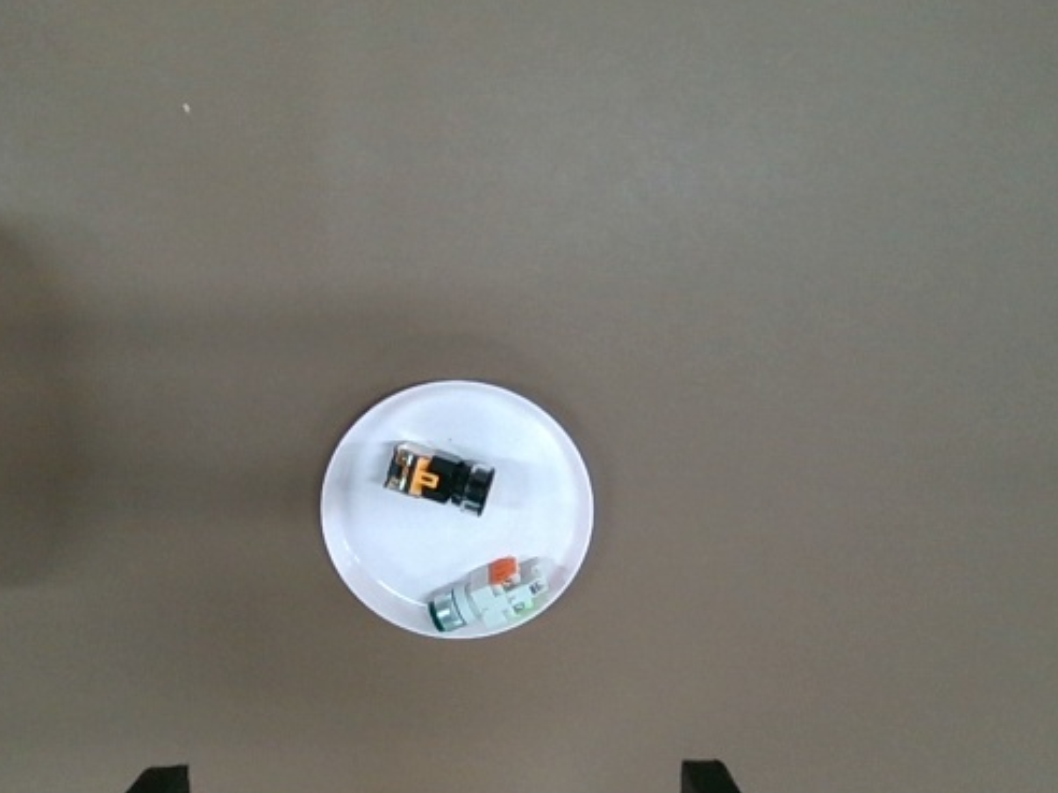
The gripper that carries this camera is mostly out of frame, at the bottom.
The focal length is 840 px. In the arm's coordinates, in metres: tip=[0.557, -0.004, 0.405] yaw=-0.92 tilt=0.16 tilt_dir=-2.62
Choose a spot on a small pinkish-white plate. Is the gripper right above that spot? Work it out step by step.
Small pinkish-white plate: pixel (549, 523)
Where the gripper would land: (480, 401)
Error right in the image ≈ 0.047 m
Error up in the image ≈ -0.086 m
Image right, in the arm's axes = (cos(yaw), sin(yaw)) = (cos(-0.92), sin(-0.92)) = (0.606, -0.796)
Image up, in the arm's axes = (-sin(yaw), cos(yaw)) = (0.796, 0.606)
Move = error right · image right + error up · image up = 0.047 · (0.606, -0.796) + (-0.086) · (0.796, 0.606) = (-0.040, -0.090) m
Goal = tip + move = (0.557, -0.004) + (-0.040, -0.090) = (0.517, -0.094) m
Length of the move = √((-0.040)² + (-0.090)²) = 0.098 m
Lined up (within 0.02 m)? 0.098 ≥ 0.02, so no
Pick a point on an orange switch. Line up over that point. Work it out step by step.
Orange switch: pixel (444, 480)
Where the gripper would land: (480, 401)
Error right in the image ≈ -0.023 m
Error up in the image ≈ -0.045 m
Image right, in the arm's axes = (cos(yaw), sin(yaw)) = (cos(-0.92), sin(-0.92)) = (0.606, -0.796)
Image up, in the arm's axes = (-sin(yaw), cos(yaw)) = (0.796, 0.606)
Move = error right · image right + error up · image up = -0.023 · (0.606, -0.796) + (-0.045) · (0.796, 0.606) = (-0.050, -0.009) m
Goal = tip + move = (0.557, -0.004) + (-0.050, -0.009) = (0.507, -0.013) m
Length of the move = √((-0.050)² + (-0.009)²) = 0.051 m
Lined up before the move (within 0.02 m)? 0.051 ≥ 0.02, so no
